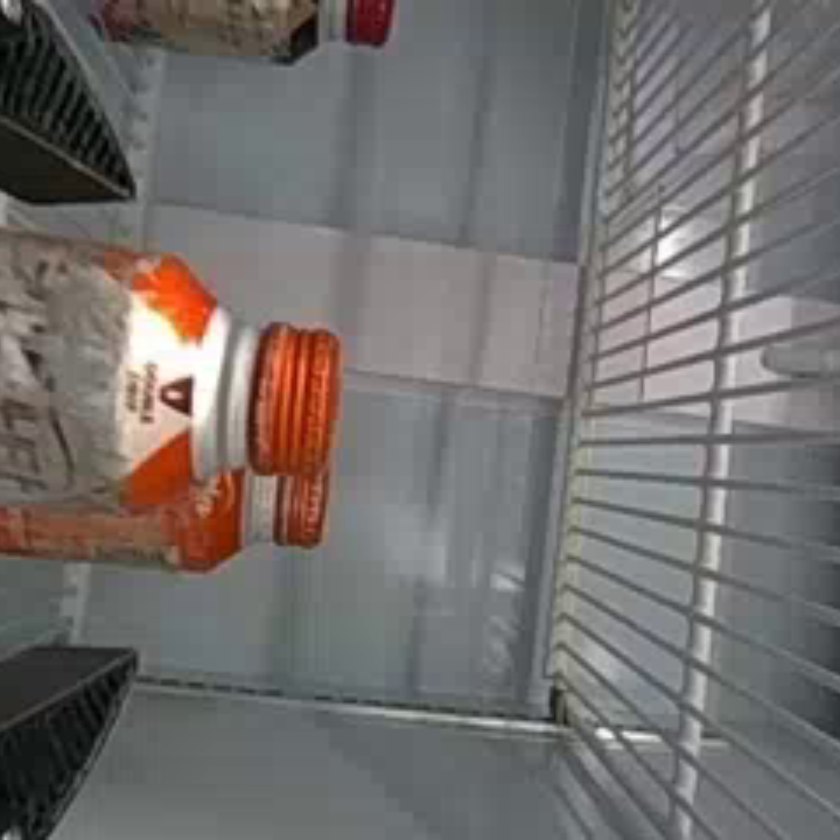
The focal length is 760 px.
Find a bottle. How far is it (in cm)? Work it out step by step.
Location: (19, 369)
Endpoints: (40, 498), (62, 244)
Span in the image = sqrt((62 - 40)^2 + (498 - 244)^2) = 255 px
Actual span ≈ 5.7 cm
Distance = focal length * actual span / span in the image = 760 * 5.7 / 255 = 17.0 cm
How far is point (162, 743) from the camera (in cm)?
35.0
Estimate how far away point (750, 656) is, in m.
0.476
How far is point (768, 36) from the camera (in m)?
0.290
